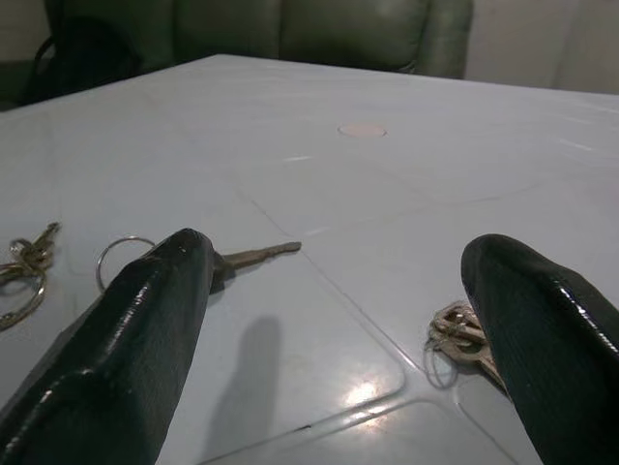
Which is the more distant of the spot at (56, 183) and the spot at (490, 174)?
The spot at (490, 174)
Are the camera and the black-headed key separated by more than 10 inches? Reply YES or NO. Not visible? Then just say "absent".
NO
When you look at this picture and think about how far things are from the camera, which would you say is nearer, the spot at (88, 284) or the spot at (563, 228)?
The spot at (88, 284)
